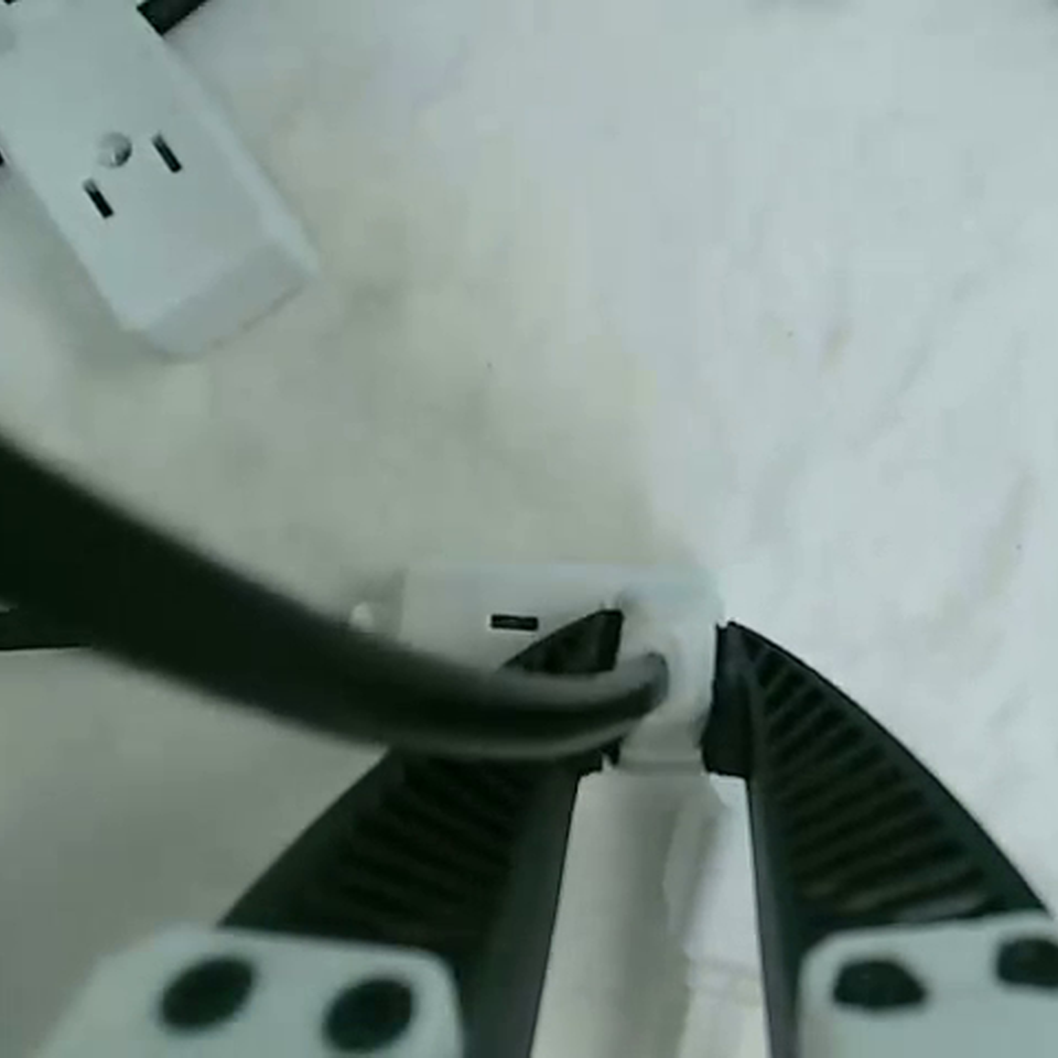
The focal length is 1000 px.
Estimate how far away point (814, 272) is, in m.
0.17
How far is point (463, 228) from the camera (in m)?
0.17
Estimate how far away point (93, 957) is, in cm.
15.2
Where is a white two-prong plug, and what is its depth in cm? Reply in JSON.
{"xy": [684, 688], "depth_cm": 12.5}
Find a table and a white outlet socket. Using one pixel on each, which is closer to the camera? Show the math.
Table: pixel (1043, 331), depth ≈ 17.3 cm
White outlet socket: pixel (142, 186), depth ≈ 14.9 cm
Depths: 14.9 < 17.3
Closer: white outlet socket
